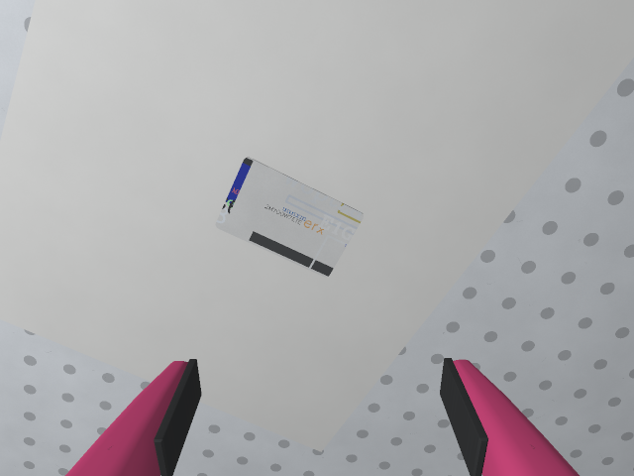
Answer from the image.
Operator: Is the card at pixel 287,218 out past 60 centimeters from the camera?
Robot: no
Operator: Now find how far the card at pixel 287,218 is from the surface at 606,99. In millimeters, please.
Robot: 205 millimeters
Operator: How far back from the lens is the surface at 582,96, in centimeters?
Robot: 24.8 centimeters
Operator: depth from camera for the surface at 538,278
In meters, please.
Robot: 0.297 meters
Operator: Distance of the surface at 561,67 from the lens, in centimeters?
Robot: 24.2 centimeters
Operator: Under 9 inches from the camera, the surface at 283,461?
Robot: no
